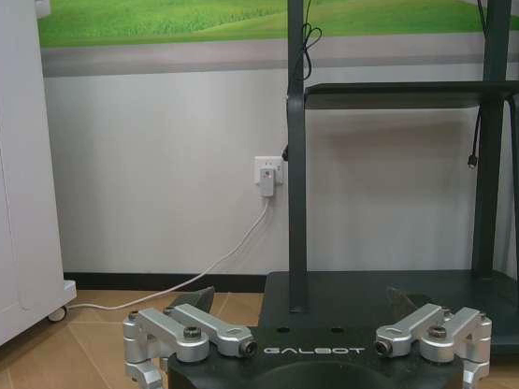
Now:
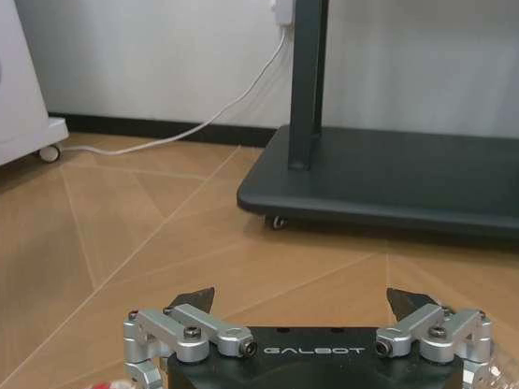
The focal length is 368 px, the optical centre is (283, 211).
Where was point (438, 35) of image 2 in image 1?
[382, 199]
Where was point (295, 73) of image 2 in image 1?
[292, 239]
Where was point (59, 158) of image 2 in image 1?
[65, 317]
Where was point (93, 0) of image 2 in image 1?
[107, 181]
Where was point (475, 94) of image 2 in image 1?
[416, 239]
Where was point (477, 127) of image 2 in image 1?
[423, 263]
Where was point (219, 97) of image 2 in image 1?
[212, 252]
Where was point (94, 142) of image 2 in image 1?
[94, 298]
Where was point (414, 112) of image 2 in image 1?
[373, 255]
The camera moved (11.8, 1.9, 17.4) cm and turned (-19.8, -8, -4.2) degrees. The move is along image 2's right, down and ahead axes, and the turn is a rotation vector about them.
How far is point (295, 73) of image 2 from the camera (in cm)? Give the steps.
Match in image 1: (292, 239)
Lens distortion: small
Corrected for the turn = (292, 239) rotated by (19.8, 8, 4.2) degrees = (348, 111)
Parallax in x = 348 - 295 = 53 px
Pixels from centre = 348 - 283 = 65 px
Depth = (focal length * move right - pixels from centre * move ahead) / parallax = (368 * 11.8 - 65 * 17.4) / 53 = (4342.4 - 1131) / 53 = 3211.4 / 53 = 60.6 cm
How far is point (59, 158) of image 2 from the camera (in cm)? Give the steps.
Match in image 1: (65, 317)
Lens distortion: small
Corrected for the turn = (65, 317) rotated by (19.8, 8, 4.2) degrees = (133, 171)
Parallax in x = 133 - 59 = 74 px
Pixels from centre = 133 - 283 = -150 px
Depth = (focal length * move right - pixels from centre * move ahead) / parallax = (368 * 11.8 - (-150) * 17.4) / 74 = (4342.4 - (-2610)) / 74 = 6952.4 / 74 = 94.0 cm
